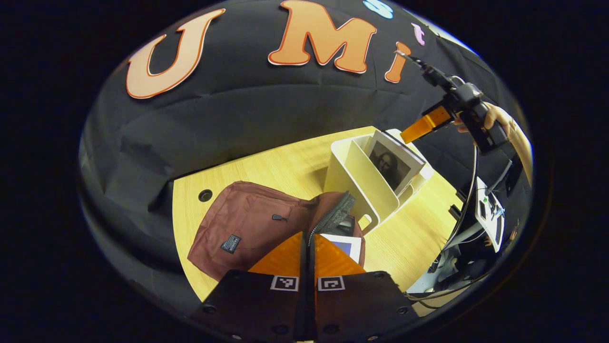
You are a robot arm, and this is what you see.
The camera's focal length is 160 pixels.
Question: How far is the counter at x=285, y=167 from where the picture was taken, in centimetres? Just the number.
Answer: 55.5

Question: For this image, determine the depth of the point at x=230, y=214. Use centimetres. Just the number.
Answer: 31.4

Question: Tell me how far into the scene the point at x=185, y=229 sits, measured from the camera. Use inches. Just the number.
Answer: 13.2

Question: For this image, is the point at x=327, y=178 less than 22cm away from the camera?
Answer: no

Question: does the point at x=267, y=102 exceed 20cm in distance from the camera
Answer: yes

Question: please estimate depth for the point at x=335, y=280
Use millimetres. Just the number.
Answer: 62

